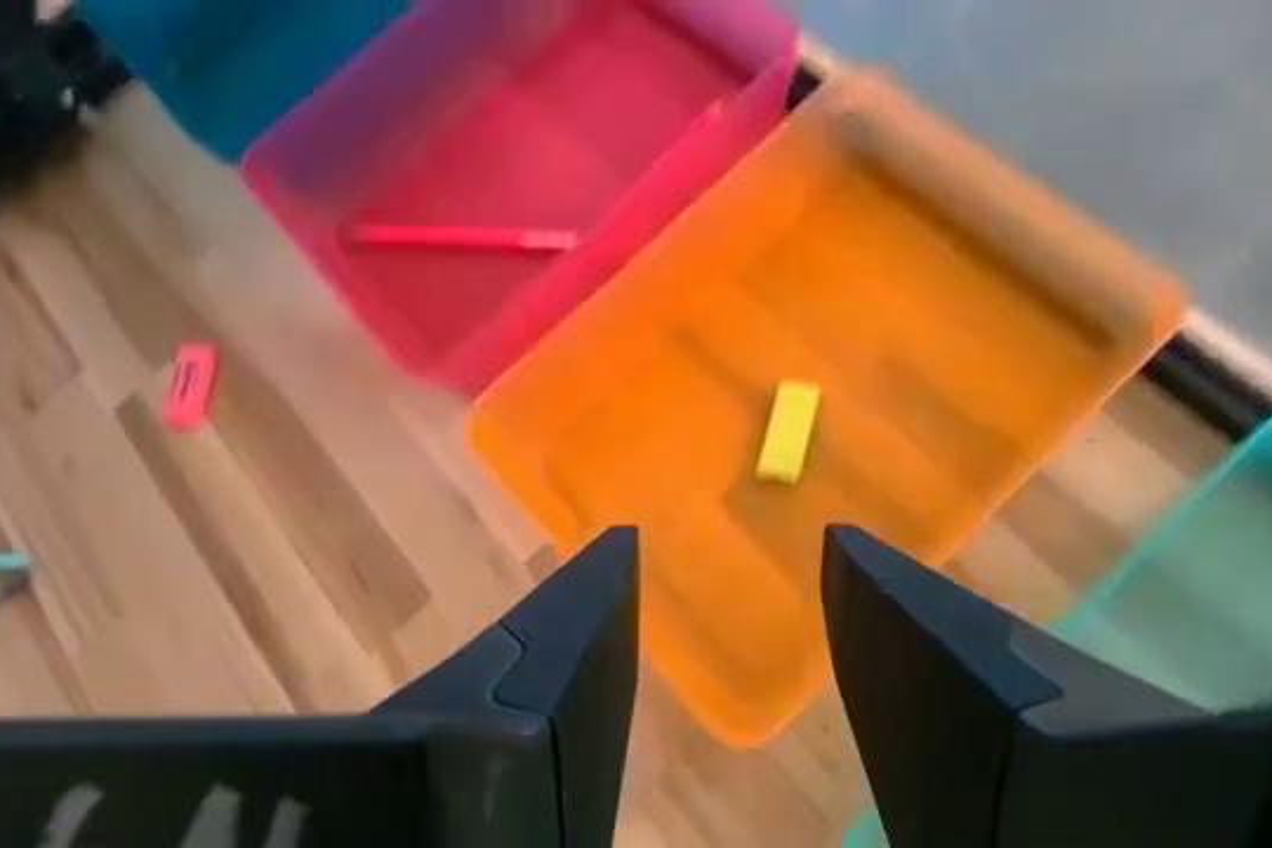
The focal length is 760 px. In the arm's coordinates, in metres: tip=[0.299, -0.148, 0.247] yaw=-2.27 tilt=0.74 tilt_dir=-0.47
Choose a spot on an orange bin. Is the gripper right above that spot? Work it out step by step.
Orange bin: pixel (938, 307)
Spot straight below the gripper: (806, 660)
Error right in the picture ≈ 0.075 m
Error up in the picture ≈ 0.169 m
Picture right, in the arm's axes = (cos(yaw), sin(yaw)) = (cos(-2.27), sin(-2.27)) = (-0.644, -0.765)
Picture up, in the arm's axes = (-sin(yaw), cos(yaw)) = (0.765, -0.644)
Move = error right × picture right + error up × picture up = 0.075 × (-0.644, -0.765) + 0.169 × (0.765, -0.644) = (0.081, -0.166) m
New position = tip + move = (0.299, -0.148) + (0.081, -0.166) = (0.380, -0.314) m
Length of the move = √(0.081² + (-0.166)²) = 0.185 m
Lined up (within 0.02 m)? 0.185 ≥ 0.02, so no
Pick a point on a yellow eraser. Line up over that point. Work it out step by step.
Yellow eraser: pixel (785, 434)
Spot straight below the gripper: (806, 660)
Error right in the picture ≈ -0.004 m
Error up in the picture ≈ 0.104 m
Picture right, in the arm's axes = (cos(yaw), sin(yaw)) = (cos(-2.27), sin(-2.27)) = (-0.644, -0.765)
Picture up, in the arm's axes = (-sin(yaw), cos(yaw)) = (0.765, -0.644)
Move = error right × picture right + error up × picture up = -0.004 × (-0.644, -0.765) + 0.104 × (0.765, -0.644) = (0.082, -0.064) m
New position = tip + move = (0.299, -0.148) + (0.082, -0.064) = (0.381, -0.212) m
Length of the move = √(0.082² + (-0.064)²) = 0.104 m
Already lined up (within 0.02 m)? 0.104 ≥ 0.02, so no
